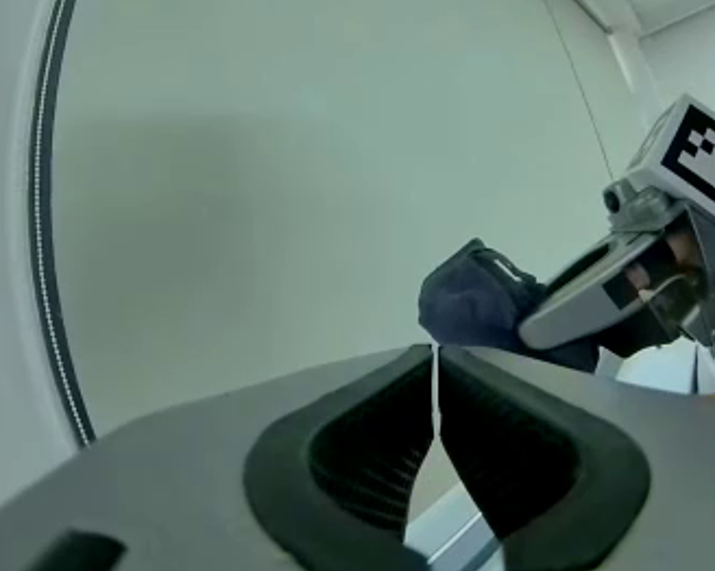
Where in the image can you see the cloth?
[476, 297]

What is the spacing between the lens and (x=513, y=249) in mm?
678

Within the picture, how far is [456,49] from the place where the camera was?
0.646 metres

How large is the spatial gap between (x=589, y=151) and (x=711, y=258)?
1.270 meters

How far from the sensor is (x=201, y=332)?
37.5 centimetres

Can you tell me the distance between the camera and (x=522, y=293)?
0.202 metres

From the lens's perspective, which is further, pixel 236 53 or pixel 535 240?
pixel 535 240

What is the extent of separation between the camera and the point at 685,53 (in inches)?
67.33

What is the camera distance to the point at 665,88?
79.57 inches

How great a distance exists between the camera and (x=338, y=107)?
47.4cm

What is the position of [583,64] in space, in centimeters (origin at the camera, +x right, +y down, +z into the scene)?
(119.5, -113.8, 121.0)

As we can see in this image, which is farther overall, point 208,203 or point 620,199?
point 208,203

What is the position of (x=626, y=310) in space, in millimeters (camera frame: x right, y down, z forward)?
(154, 25, 159)

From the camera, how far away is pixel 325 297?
45.2 cm

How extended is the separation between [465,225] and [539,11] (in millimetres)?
1350

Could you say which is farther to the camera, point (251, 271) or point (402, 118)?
point (402, 118)

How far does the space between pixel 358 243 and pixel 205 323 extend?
0.738 feet

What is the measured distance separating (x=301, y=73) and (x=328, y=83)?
0.046 metres
